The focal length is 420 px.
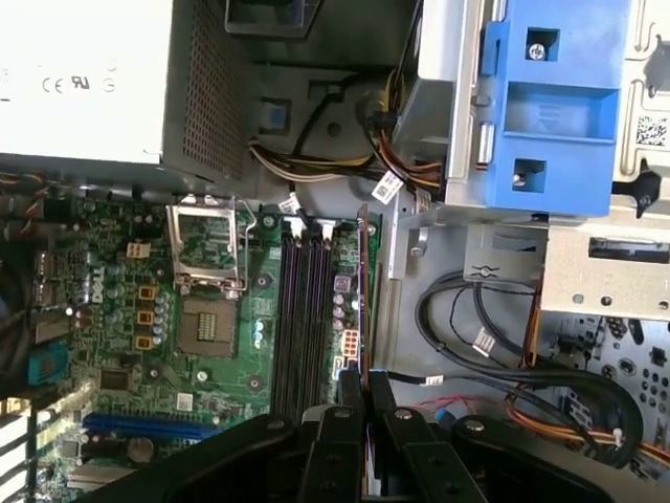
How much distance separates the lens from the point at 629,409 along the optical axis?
22.4 cm

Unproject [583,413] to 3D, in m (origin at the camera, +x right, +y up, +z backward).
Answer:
(0.171, -0.109, -0.283)

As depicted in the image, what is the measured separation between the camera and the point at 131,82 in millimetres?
152

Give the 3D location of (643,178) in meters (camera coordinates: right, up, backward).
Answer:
(0.109, 0.027, -0.145)

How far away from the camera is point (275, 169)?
0.938ft

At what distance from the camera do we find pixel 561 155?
0.450 feet

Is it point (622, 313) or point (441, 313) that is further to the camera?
point (441, 313)

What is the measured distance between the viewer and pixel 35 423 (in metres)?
0.310

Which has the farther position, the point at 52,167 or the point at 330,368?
the point at 330,368

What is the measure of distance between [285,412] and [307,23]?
0.811 feet

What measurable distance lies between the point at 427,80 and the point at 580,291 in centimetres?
9.4

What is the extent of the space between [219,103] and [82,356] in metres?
0.221

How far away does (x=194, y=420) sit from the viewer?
30.5 centimetres

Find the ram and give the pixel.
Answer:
(363,284)

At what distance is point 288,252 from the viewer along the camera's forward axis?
0.291 metres

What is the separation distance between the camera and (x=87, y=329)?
1.002 ft

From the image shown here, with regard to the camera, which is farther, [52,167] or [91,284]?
[91,284]

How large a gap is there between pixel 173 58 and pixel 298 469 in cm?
14.8
